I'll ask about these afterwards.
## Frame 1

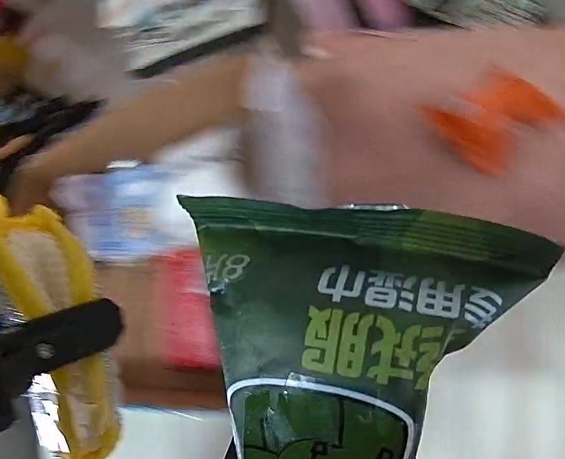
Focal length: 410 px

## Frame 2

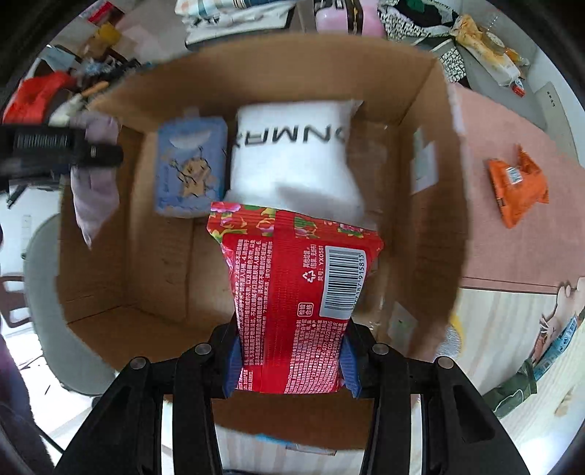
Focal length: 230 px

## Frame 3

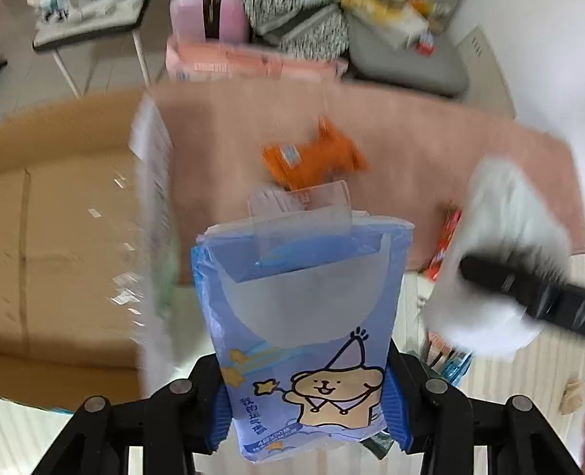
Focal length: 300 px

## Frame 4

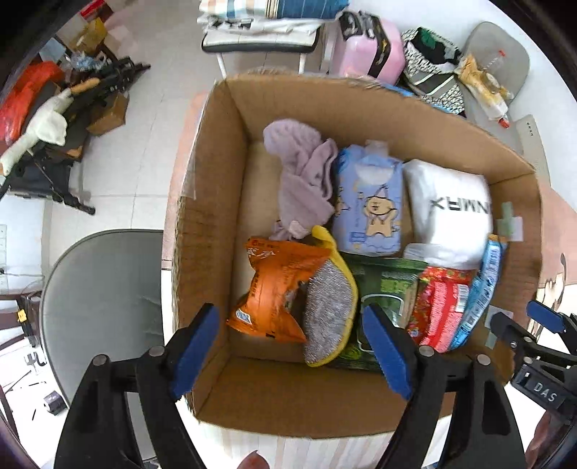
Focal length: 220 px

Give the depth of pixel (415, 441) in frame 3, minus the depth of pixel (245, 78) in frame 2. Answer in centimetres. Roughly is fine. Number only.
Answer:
-7
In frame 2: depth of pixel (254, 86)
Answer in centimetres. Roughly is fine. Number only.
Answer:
15
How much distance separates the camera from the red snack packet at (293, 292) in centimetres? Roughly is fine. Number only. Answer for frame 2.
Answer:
9
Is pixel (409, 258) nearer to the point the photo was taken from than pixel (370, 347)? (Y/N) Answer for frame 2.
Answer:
N
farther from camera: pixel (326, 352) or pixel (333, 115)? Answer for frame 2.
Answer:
pixel (333, 115)
